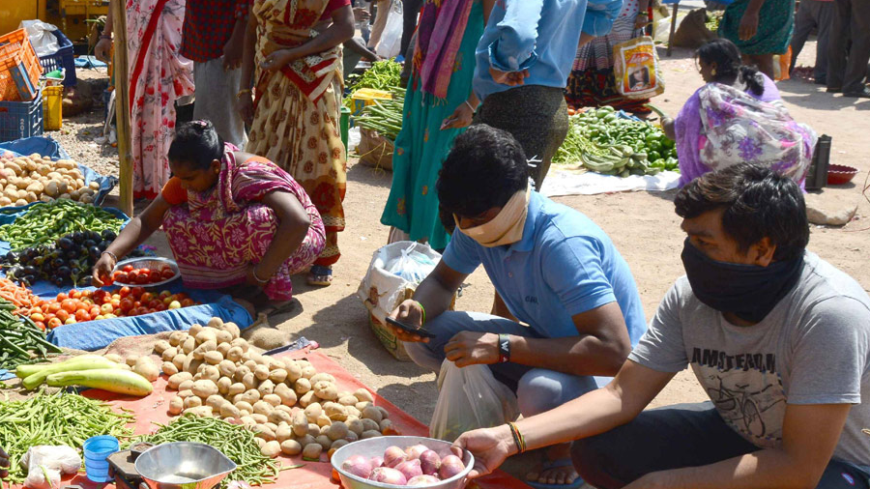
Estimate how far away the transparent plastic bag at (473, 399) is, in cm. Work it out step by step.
Edge pixels: (432, 413), (518, 413)
True span ≈ 30.0 cm
Apparent span = 518 − 432 = 86 px
Focal length ≈ 1010 px
Distance from the camera = focal length × true span ÷ apparent span = 1010 × 30.0 ÷ 86 = 352.3 cm
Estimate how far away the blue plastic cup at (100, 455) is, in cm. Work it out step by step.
Edge pixels: (100, 435), (100, 483)
True span ≈ 16.7 cm
Apparent span = 483 − 435 = 48 px
Distance from the camera = focal length × true span ÷ apparent span = 1010 × 16.7 ÷ 48 = 351.4 cm
